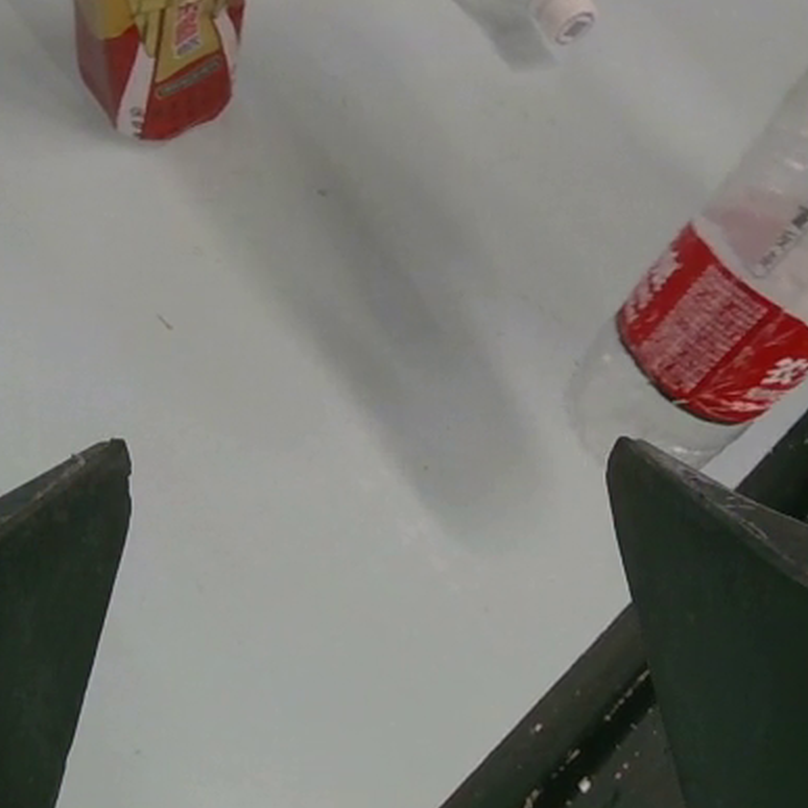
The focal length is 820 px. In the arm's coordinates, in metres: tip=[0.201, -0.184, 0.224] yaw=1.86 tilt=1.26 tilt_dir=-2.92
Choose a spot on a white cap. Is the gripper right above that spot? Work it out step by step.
White cap: pixel (564, 11)
Where the gripper would land: (270, 583)
Gap right in the picture ≈ 0.140 m
Gap up in the picture ≈ 0.293 m
Picture right, in the arm's axes = (cos(yaw), sin(yaw)) = (cos(1.86), sin(1.86)) = (-0.285, 0.958)
Picture up, in the arm's axes = (-sin(yaw), cos(yaw)) = (-0.958, -0.285)
Move = gap right · picture right + gap up · picture up = 0.140 · (-0.285, 0.958) + 0.293 · (-0.958, -0.285) = (-0.321, 0.051) m
Goal = tip + move = (0.201, -0.184) + (-0.321, 0.051) = (-0.120, -0.133) m
Distance to move = √((-0.321)² + 0.051²) = 0.325 m
Lined up (within 0.02 m)? 0.325 ≥ 0.02, so no
